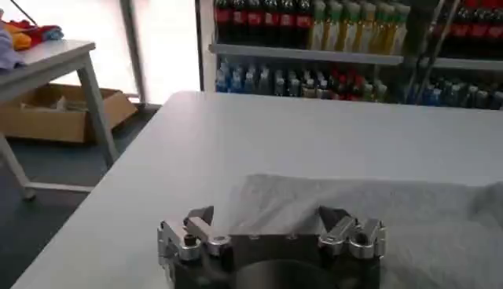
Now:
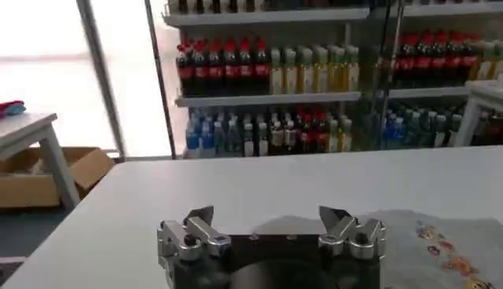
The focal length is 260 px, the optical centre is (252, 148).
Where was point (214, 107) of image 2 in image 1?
[247, 57]
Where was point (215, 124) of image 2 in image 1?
[247, 75]
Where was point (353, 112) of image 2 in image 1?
[389, 80]
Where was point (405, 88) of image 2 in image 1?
[451, 57]
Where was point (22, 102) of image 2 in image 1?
[60, 28]
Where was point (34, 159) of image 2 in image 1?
[57, 95]
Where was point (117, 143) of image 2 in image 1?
[139, 88]
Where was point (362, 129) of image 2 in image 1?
[398, 98]
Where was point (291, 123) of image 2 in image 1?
[324, 83]
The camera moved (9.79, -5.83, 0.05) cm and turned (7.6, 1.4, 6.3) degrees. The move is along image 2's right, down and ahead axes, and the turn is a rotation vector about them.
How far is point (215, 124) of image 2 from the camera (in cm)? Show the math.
Match in image 1: (247, 75)
Lens distortion: small
With the camera's turn undone = (247, 75) rotated by (-7.6, -1.4, -6.3) degrees = (235, 112)
Shift in x = 235 - 215 = 20 px
Pixels from centre = 235 - 252 = -17 px
Depth = (focal length * move right - pixels from centre * move ahead) / shift = (260 * 9.79 - (-17) * 0.05) / 20 = (2545.4 - (-0.85)) / 20 = 2546.25 / 20 = 127.3 cm
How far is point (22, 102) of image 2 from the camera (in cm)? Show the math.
Match in image 1: (60, 28)
Lens distortion: small
With the camera's turn undone = (60, 28) rotated by (-7.6, -1.4, -6.3) degrees = (49, 87)
Shift in x = 49 - 22 = 27 px
Pixels from centre = 49 - 252 = -203 px
Depth = (focal length * move right - pixels from centre * move ahead) / shift = (260 * 9.79 - (-203) * 0.05) / 27 = (2545.4 - (-10.15)) / 27 = 2555.55 / 27 = 94.7 cm
